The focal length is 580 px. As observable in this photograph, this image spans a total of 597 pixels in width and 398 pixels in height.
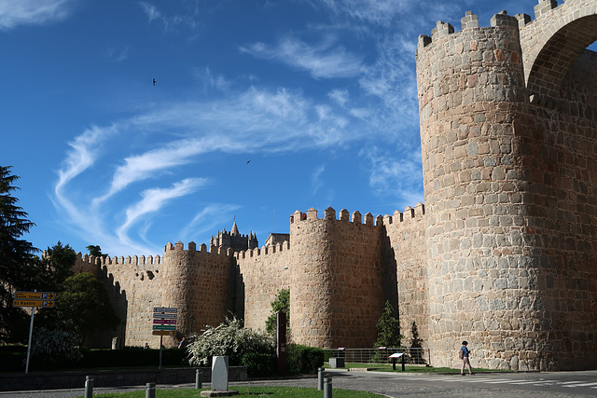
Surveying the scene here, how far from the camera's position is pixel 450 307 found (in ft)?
54.0

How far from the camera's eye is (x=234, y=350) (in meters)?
17.3

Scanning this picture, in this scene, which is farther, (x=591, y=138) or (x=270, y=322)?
(x=270, y=322)

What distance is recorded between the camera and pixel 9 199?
81.8 feet

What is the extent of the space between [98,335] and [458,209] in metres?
34.6

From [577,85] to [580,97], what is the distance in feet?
1.30

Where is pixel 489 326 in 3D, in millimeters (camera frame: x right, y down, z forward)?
(5118, 3428, 15469)

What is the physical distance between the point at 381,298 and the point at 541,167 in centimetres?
1398

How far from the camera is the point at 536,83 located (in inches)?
673

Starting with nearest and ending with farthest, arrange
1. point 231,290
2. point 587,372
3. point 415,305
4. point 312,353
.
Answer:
1. point 587,372
2. point 312,353
3. point 415,305
4. point 231,290

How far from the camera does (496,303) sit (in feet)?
50.9

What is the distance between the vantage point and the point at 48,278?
3148 centimetres

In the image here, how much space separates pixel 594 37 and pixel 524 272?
7313 millimetres

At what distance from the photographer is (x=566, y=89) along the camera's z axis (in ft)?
58.8

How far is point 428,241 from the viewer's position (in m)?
17.7

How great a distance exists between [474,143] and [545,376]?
663 centimetres

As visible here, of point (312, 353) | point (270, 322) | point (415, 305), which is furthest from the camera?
point (270, 322)

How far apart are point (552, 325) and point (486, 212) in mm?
3484

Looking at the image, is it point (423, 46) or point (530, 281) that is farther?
point (423, 46)

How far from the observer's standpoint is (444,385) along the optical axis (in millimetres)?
11672

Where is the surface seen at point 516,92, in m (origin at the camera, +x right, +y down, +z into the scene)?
(6.39, -3.12, 16.91)

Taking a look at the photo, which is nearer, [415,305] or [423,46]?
[423,46]

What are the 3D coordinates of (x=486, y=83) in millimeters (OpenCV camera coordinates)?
(5526, -3401, 16953)
